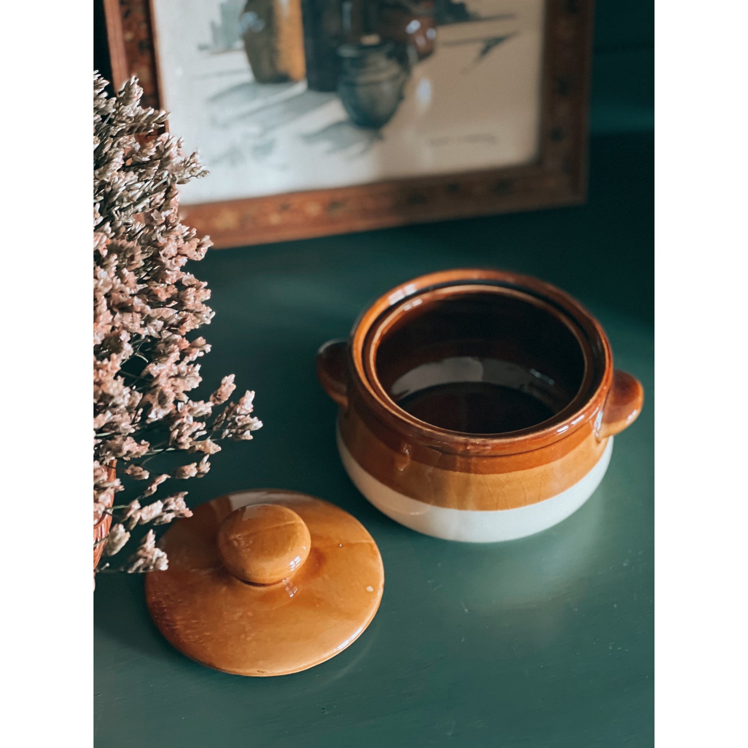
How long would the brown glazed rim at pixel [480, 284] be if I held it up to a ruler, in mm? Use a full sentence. A ruler laid along the brown glazed rim at pixel [480, 284] would read about 120 millimetres.
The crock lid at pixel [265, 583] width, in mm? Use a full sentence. To fit around the crock lid at pixel [265, 583], the fingers should spread 102 millimetres.
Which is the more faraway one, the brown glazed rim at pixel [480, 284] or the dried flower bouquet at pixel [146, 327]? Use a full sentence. Between the brown glazed rim at pixel [480, 284] and the dried flower bouquet at pixel [146, 327], the one lying at greater depth is the brown glazed rim.
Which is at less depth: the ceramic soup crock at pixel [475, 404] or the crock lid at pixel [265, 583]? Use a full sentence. Out of the ceramic soup crock at pixel [475, 404] and the crock lid at pixel [265, 583], closest to the camera is the crock lid.
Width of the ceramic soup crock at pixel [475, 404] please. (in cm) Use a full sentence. In reality, the ceramic soup crock at pixel [475, 404] is 14.6 centimetres wide.
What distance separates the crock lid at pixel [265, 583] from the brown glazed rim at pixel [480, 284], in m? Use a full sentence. A string stretched from the crock lid at pixel [265, 583] to the brown glazed rim at pixel [480, 284] would measure 0.188 metres.
